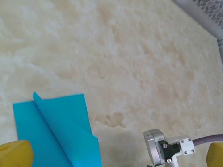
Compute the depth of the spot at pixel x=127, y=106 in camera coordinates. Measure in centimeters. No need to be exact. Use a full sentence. The range from the camera to the spot at pixel x=127, y=106 is 33 centimetres.
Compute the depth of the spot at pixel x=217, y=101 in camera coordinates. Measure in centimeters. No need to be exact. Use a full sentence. The range from the camera to the spot at pixel x=217, y=101 is 60 centimetres.
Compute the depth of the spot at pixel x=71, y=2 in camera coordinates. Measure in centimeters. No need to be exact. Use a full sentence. The range from the camera to the spot at pixel x=71, y=2 is 32 centimetres.
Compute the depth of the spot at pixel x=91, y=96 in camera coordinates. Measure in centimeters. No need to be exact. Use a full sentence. The range from the camera to the spot at pixel x=91, y=96 is 29 centimetres.
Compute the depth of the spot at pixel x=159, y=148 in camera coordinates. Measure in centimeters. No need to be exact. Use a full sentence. The range from the camera to the spot at pixel x=159, y=148 is 22 centimetres.
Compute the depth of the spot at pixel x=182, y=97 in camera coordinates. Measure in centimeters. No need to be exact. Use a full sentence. The range from the camera to the spot at pixel x=182, y=97 is 46 centimetres.
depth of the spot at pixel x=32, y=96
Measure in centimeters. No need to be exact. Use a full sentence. From the lens, the spot at pixel x=32, y=96 is about 23 centimetres away.
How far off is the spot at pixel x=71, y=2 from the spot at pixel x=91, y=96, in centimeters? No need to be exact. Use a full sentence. A straight line from the spot at pixel x=91, y=96 to the spot at pixel x=71, y=2 would be 17 centimetres long.
